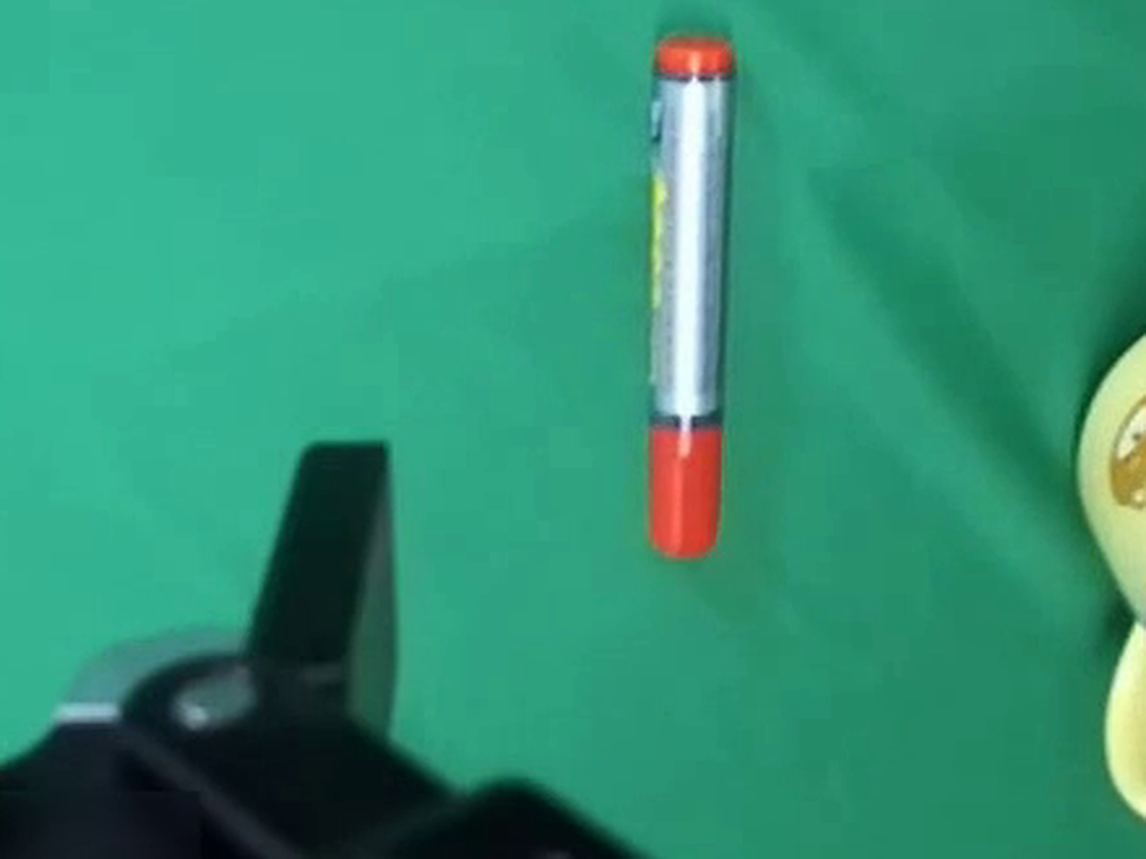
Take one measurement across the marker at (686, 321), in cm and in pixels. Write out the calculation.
Actual size ~ 13.0 cm
Opposite edges: (679, 555), (695, 35)
Size in pixels = sqrt((695 - 679)**2 + (555 - 35)**2) = 520 px
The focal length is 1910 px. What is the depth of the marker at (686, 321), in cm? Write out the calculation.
Depth = focal length * actual size / size in pixels = 1910 * 13.0 / 520 = 47.8 cm
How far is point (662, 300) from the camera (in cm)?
45.2
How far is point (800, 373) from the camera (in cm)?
46.9
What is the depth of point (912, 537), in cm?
48.4
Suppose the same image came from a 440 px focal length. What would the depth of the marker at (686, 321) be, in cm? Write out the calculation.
Depth = focal length * actual size / size in pixels = 440 * 13.0 / 520 = 11.0 cm
